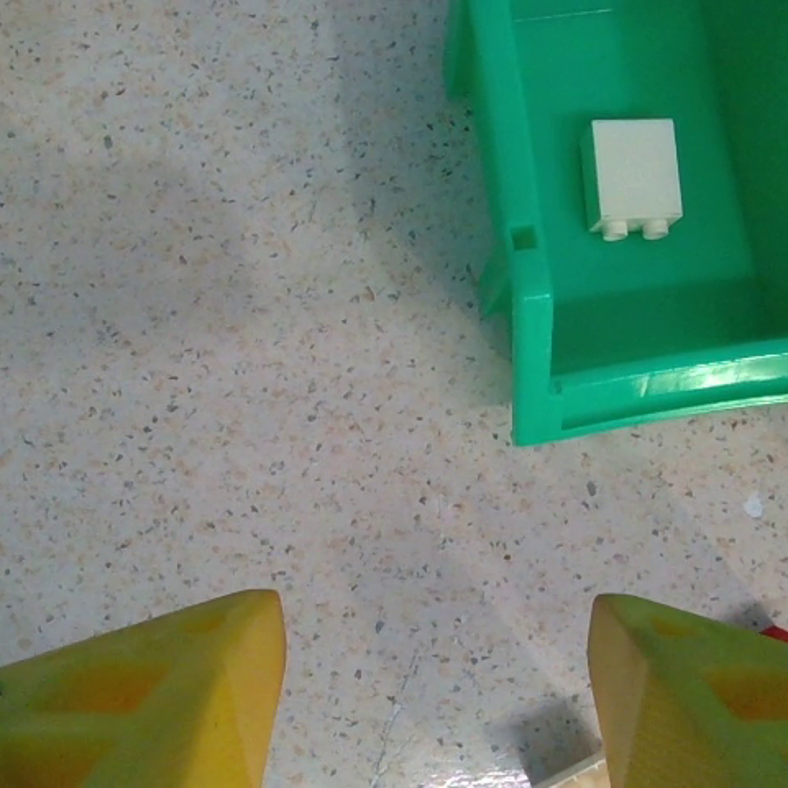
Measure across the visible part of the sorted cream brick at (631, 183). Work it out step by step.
Actual span ≈ 4.1 cm
Opposite edges: (629, 119), (634, 230)
Span in the image = √((634 - 629)² + (230 - 119)²) = 111 px
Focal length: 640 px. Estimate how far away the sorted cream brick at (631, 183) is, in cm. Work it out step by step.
Depth = focal length · actual span / span in the image = 640 · 4.1 / 111 = 23.6 cm
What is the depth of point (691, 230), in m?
0.250
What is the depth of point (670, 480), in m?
0.244
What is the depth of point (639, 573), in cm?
24.0
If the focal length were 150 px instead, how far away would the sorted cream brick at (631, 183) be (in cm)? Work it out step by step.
Depth = focal length · actual span / span in the image = 150 · 4.1 / 111 = 5.5 cm
